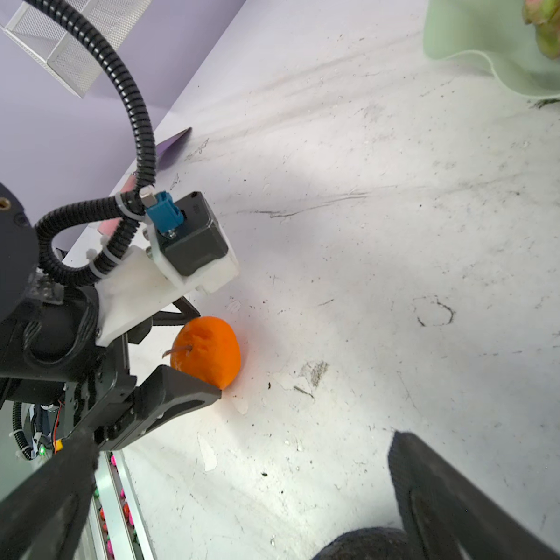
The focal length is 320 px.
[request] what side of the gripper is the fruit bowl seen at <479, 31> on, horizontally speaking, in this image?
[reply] right
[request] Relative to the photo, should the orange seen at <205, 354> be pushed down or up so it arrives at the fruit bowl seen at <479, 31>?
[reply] up
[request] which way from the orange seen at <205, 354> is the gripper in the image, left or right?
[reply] right
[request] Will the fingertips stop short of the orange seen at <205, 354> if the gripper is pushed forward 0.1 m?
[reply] yes
